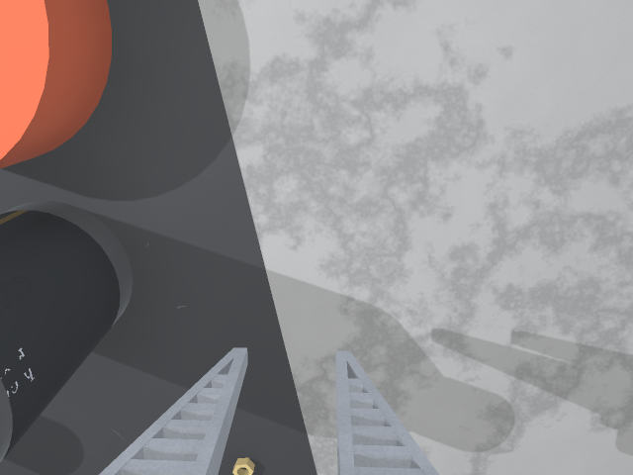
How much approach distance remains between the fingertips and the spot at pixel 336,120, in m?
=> approx. 0.063 m
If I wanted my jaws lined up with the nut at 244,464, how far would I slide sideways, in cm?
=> left: 3.0 cm
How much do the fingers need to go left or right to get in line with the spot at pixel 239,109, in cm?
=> left: 2.5 cm
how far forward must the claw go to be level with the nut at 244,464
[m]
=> approx. 0.065 m
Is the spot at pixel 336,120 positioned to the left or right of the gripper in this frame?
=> right
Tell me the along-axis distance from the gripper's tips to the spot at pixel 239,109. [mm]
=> approx. 63 mm
